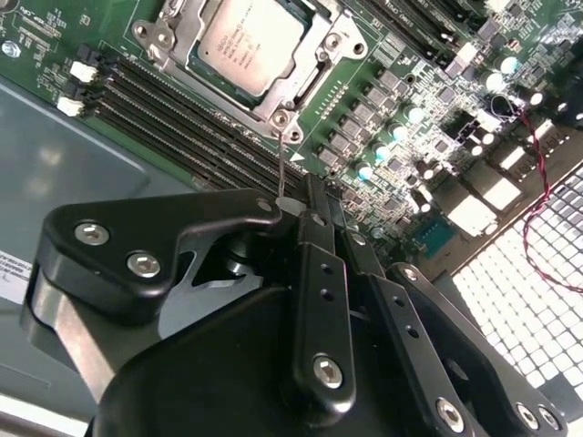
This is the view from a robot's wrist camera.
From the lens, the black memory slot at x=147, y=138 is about 20.5 cm away.
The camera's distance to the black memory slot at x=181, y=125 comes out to 20.1 cm.
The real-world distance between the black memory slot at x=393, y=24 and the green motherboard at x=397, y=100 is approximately 3.8 cm.
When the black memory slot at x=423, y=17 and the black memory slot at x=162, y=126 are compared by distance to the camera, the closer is the black memory slot at x=423, y=17.
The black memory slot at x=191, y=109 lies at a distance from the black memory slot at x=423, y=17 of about 12.6 cm.
